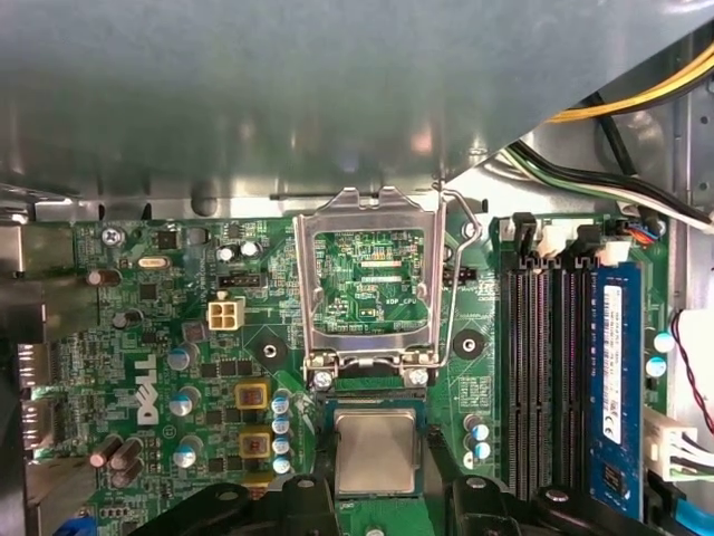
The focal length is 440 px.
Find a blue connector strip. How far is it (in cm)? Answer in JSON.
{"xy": [611, 380], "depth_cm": 15.1}
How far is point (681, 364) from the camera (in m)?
0.183
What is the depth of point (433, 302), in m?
0.157
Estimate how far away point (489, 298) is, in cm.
17.0
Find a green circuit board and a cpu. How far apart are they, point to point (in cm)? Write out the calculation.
Green circuit board: at (166, 369), depth ≈ 16.4 cm
Cpu: at (378, 449), depth ≈ 16.1 cm
Offset in the image plane ≈ 8.4 cm
Depth offset = 16.4 − 16.1 = 0.3 cm
Total distance = √(offset in the image plane² + depth offset²) = √(8.4² + 0.3²) = 8.4 cm
